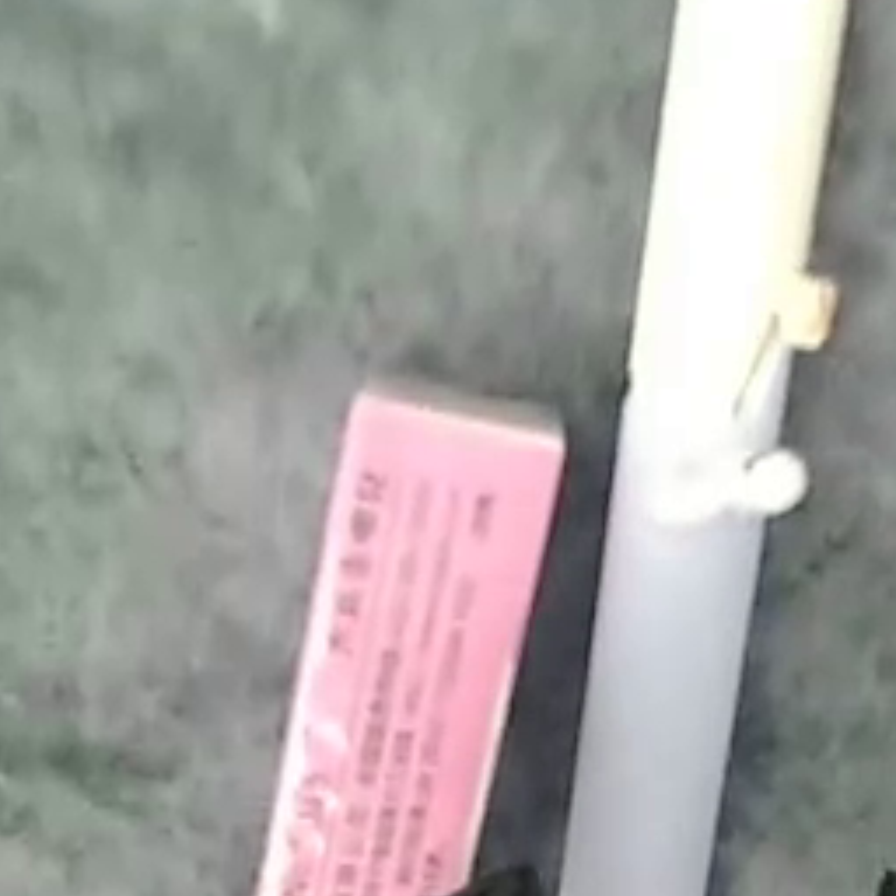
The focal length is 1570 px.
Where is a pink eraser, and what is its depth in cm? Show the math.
Location: (393, 712)
Edges: (290, 702), (497, 741)
Size in the image = sqrt((497 - 290)^2 + (741 - 702)^2) = 211 px
Physical size: about 1.6 cm
Depth = focal length * physical size / size in the image = 1570 * 1.6 / 211 = 11.9 cm
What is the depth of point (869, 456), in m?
0.127
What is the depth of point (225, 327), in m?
0.124
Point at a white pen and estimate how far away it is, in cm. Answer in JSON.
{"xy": [705, 498], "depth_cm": 12.2}
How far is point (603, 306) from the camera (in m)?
0.124
